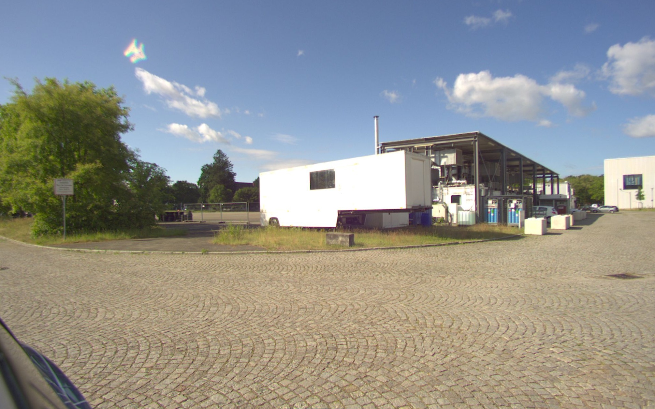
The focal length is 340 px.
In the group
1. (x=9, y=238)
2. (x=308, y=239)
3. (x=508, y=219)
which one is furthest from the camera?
(x=508, y=219)

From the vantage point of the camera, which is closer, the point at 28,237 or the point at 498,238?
the point at 498,238

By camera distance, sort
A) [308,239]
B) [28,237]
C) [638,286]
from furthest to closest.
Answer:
[28,237]
[308,239]
[638,286]

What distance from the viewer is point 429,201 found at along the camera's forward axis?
1595cm

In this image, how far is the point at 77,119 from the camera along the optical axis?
17794 mm

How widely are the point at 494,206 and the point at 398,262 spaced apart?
728 inches

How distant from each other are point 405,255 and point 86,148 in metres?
18.9

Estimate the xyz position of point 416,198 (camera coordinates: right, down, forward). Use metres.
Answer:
(4.19, -0.19, 15.19)

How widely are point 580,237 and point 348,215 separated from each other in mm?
11620

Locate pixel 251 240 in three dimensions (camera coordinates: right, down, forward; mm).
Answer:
(-3062, 1544, 14701)

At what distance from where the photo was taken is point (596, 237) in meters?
17.4

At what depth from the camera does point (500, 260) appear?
10.0m

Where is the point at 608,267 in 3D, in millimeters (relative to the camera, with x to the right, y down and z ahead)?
(7505, 1635, 8933)

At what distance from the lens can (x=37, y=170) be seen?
19.8 meters

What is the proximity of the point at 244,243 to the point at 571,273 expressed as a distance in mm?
10919

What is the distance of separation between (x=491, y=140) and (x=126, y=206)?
27220 millimetres

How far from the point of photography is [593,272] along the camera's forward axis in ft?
28.1

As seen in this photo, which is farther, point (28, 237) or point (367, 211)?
point (28, 237)

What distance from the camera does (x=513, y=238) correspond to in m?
16.4

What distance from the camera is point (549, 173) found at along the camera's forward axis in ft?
181

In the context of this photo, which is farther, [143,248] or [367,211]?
[367,211]

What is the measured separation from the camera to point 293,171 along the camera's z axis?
19315 mm

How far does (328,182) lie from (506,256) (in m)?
10.6
